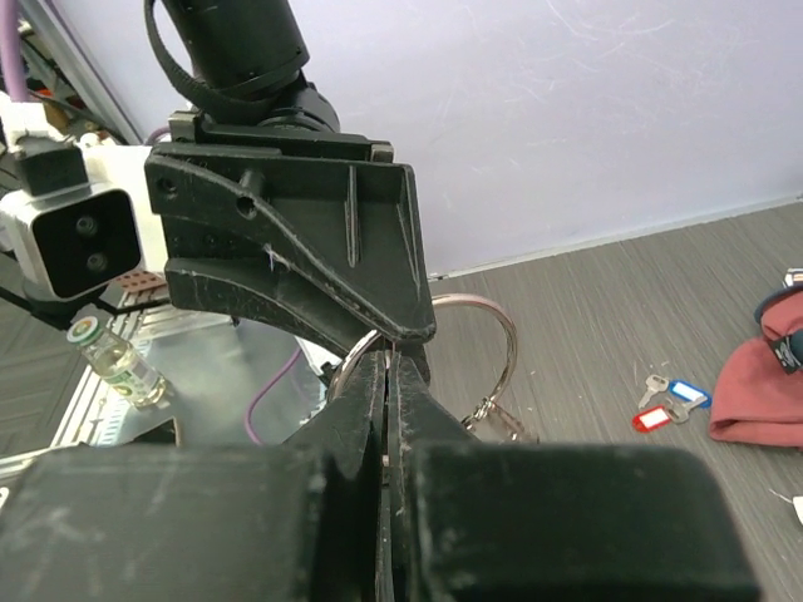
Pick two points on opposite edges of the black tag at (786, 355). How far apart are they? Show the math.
Actual span ≈ 3.5 cm
Edge pixels: (779, 340), (793, 371)
Span in pixels = √((793 - 779)² + (371 - 340)²) = 34 px
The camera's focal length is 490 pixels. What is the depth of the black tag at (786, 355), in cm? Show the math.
Distance from the camera = focal length × actual span / span in pixels = 490 × 3.5 / 34 = 50.4 cm
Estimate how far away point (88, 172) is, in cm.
19.8
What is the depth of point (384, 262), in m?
0.173
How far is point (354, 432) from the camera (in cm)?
8.6
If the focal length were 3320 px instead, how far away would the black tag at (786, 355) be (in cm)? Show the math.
Distance from the camera = focal length × actual span / span in pixels = 3320 × 3.5 / 34 = 341.8 cm
